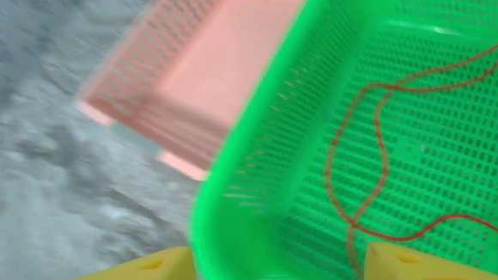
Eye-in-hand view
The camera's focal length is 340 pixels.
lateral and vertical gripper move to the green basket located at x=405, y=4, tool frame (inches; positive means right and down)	(+5.8, -1.7)
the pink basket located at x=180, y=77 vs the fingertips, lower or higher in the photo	higher
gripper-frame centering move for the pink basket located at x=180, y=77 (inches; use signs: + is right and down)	(-5.1, +2.2)
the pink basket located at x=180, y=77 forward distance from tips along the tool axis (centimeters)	37.9
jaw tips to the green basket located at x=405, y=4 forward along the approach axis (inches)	13.1
